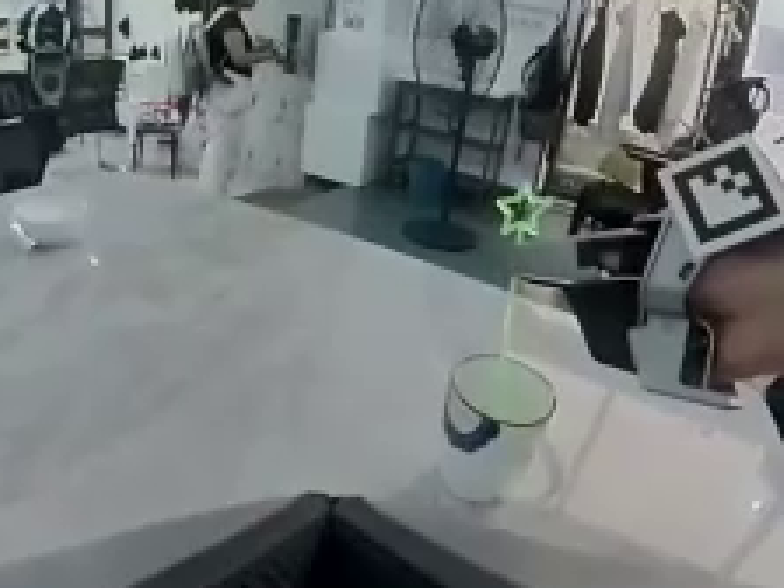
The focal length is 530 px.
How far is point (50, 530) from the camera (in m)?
0.311
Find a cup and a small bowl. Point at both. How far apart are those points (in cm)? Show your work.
Cup: at (509, 439), depth ≈ 33.5 cm
Small bowl: at (50, 222), depth ≈ 68.2 cm
Difference in the image plane ≈ 52.5 cm
Depth difference = 68.2 − 33.5 = 34.7 cm
Total distance = √(difference in the image plane² + depth difference²) = √(52.5² + 34.7²) = 62.9 cm
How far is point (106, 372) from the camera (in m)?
0.471
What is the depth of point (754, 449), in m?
0.432
